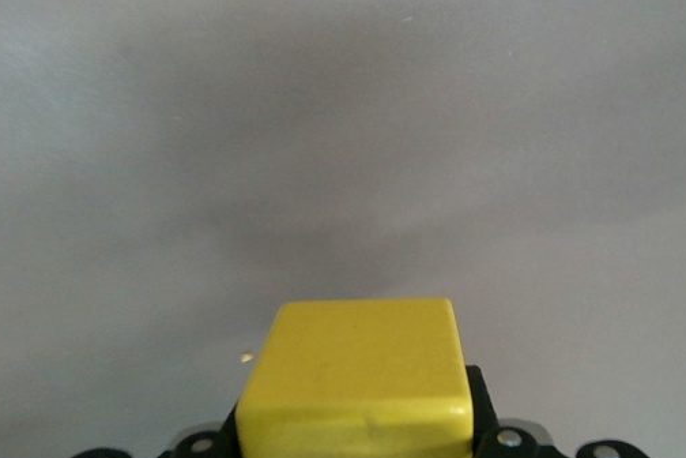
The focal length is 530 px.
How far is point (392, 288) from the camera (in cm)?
27.6
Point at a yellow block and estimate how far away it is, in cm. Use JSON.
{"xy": [355, 406], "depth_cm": 10.9}
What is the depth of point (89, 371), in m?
0.293
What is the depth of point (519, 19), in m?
0.226
